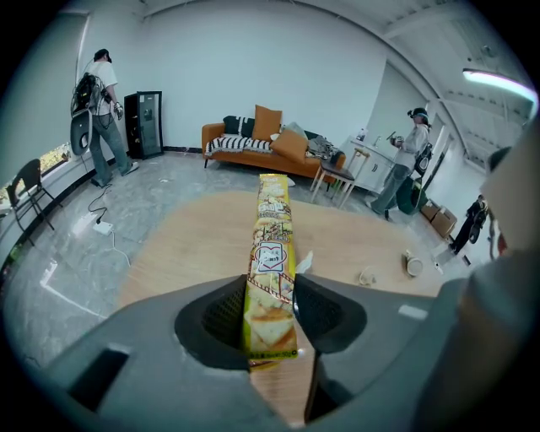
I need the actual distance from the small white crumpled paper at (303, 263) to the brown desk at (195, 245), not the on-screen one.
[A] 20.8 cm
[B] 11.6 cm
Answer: [A] 20.8 cm
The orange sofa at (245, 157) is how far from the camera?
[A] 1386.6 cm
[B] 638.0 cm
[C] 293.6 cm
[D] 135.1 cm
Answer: [D] 135.1 cm
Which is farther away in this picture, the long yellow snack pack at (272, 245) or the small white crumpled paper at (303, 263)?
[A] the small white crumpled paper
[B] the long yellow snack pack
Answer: [A] the small white crumpled paper
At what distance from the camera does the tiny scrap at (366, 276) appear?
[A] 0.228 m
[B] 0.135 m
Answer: [A] 0.228 m
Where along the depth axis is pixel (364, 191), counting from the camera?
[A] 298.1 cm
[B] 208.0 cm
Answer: [B] 208.0 cm
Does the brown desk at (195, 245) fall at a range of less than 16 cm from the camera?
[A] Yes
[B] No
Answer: [B] No
